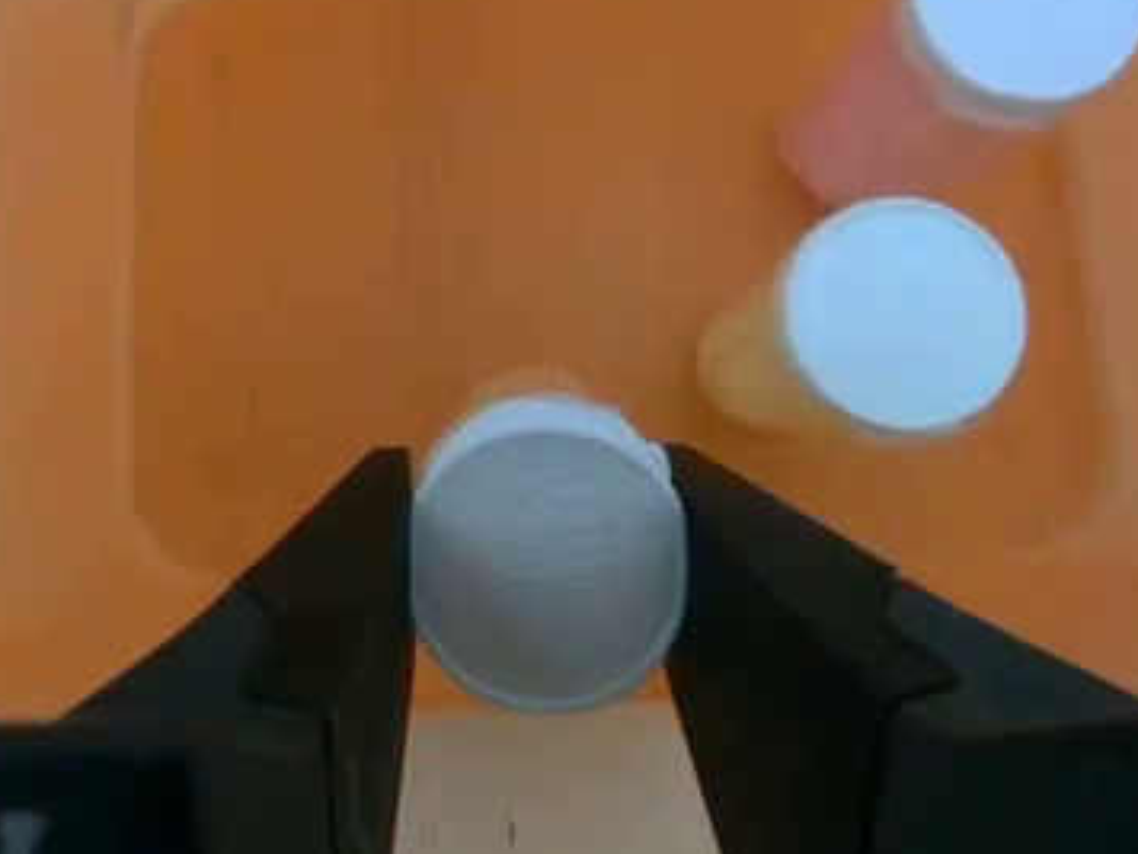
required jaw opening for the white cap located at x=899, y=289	2.5 centimetres
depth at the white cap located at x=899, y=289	11.1 centimetres
